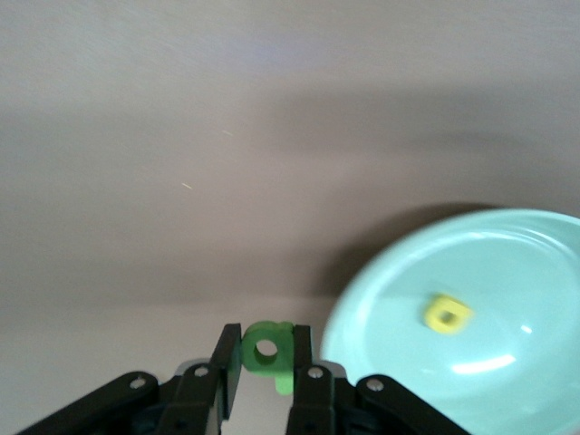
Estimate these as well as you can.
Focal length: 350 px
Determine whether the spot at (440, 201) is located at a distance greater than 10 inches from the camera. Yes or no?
No.
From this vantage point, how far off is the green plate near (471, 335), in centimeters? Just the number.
24.0
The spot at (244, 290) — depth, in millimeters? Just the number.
231
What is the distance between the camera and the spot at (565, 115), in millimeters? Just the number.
188
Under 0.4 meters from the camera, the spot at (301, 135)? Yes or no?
Yes.
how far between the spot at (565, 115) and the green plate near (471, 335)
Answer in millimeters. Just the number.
148
